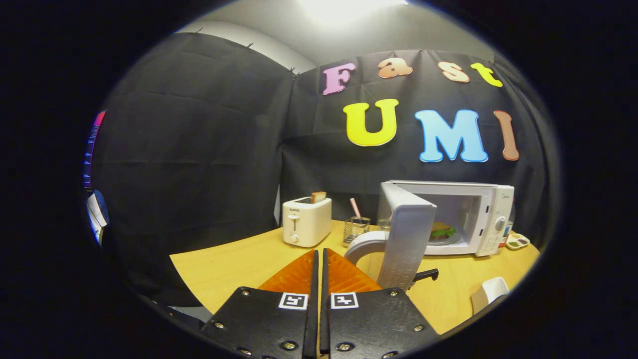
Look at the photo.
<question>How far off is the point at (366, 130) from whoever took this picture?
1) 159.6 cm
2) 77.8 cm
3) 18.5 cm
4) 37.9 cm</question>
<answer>2) 77.8 cm</answer>
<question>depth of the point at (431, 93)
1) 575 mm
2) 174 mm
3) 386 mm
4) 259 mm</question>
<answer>1) 575 mm</answer>
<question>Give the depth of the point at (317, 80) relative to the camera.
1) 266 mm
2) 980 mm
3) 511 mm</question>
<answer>2) 980 mm</answer>
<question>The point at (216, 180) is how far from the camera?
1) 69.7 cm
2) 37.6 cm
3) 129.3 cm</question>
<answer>1) 69.7 cm</answer>
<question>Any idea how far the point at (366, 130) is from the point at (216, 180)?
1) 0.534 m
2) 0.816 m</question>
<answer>2) 0.816 m</answer>
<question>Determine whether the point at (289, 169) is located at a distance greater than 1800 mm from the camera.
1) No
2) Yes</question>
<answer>1) No</answer>
